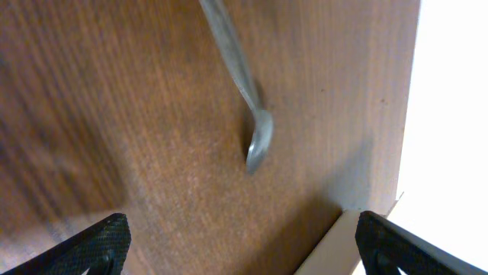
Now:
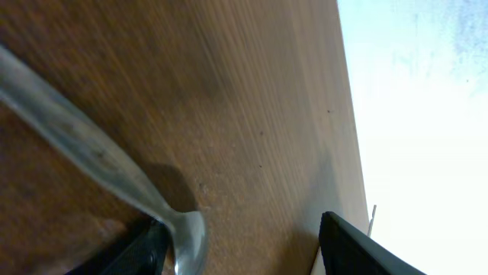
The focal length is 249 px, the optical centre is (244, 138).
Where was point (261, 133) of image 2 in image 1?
[323, 90]
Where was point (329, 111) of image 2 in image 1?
[383, 100]
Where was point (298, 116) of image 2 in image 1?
[355, 91]
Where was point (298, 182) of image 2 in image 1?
[339, 148]
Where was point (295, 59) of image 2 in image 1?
[366, 40]
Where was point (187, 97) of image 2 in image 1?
[281, 37]
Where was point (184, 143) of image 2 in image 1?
[270, 70]
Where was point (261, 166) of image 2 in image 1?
[315, 117]
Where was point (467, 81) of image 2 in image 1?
out of view
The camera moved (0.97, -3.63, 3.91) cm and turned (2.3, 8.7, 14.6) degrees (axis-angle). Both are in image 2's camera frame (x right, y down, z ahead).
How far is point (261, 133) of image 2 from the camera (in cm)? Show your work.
In image 1: (323, 90)
Lens distortion: small
With the camera's turn undone = (323, 90) rotated by (-2.3, -8.7, -14.6) degrees = (270, 89)
Disparity in y = 89 − 133 = -44 px
Pixels from centre = 89 − 138 = -49 px
Depth = (focal length × move down − pixels from centre × move ahead) / disparity = (249 × (-3.63) − (-49) × 3.91) / (-44) = (-903.87 − (-191.59)) / (-44) = -712.28 / (-44) = 16.2 cm
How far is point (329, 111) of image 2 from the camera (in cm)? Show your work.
In image 1: (383, 100)
Lens distortion: small
With the camera's turn undone = (383, 100) rotated by (-2.3, -8.7, -14.6) degrees = (325, 85)
Disparity in y = 85 − 111 = -26 px
Pixels from centre = 85 − 138 = -53 px
Depth = (focal length × move down − pixels from centre × move ahead) / disparity = (249 × (-3.63) − (-53) × 3.91) / (-26) = (-903.87 − (-207.23)) / (-26) = -696.64 / (-26) = 26.8 cm
